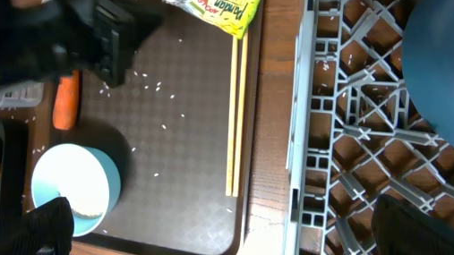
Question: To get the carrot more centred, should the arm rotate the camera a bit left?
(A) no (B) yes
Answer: B

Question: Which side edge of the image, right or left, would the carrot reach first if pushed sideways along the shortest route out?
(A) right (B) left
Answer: B

